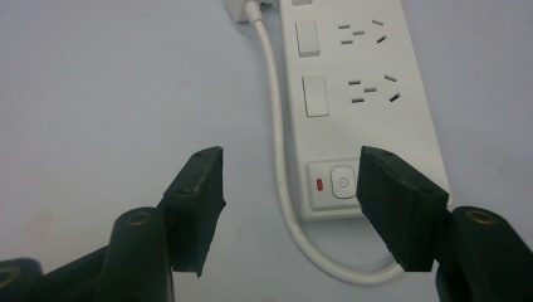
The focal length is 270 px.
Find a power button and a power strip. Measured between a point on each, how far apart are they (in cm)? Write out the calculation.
Power button: pixel (343, 179), depth ≈ 15.8 cm
Power strip: pixel (357, 101), depth ≈ 17.5 cm
Gap in the image plane ≈ 5.0 cm
Depth gap = 17.5 − 15.8 = 1.7 cm
Straight-line distance = √(gap in the image plane² + depth gap²) = √(5.0² + 1.7²) = 5.3 cm
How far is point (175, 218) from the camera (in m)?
0.069
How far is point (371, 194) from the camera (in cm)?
9.2
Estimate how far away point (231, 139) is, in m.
0.199
